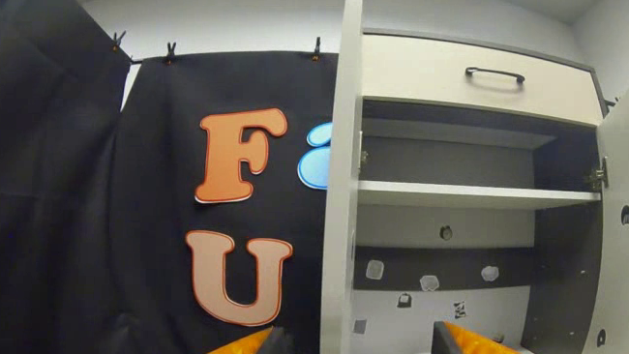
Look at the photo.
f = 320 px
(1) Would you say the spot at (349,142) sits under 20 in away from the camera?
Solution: yes
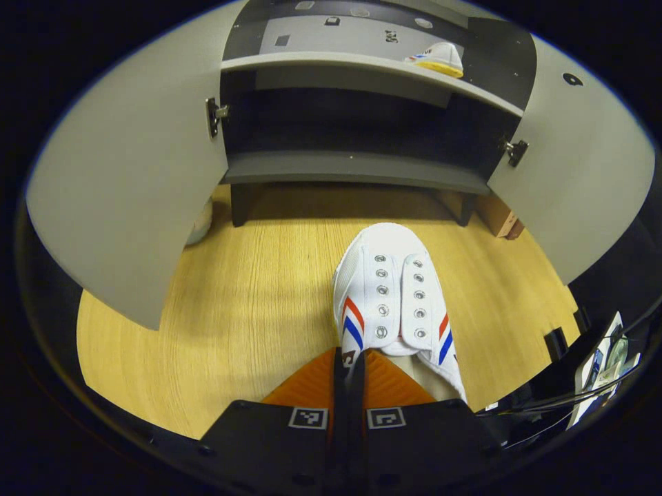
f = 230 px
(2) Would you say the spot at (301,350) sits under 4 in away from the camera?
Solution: no
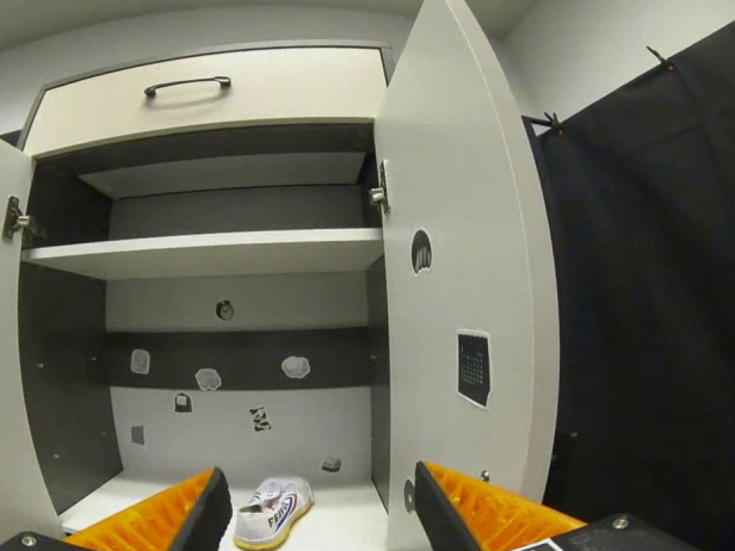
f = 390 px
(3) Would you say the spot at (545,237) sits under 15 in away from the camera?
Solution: yes
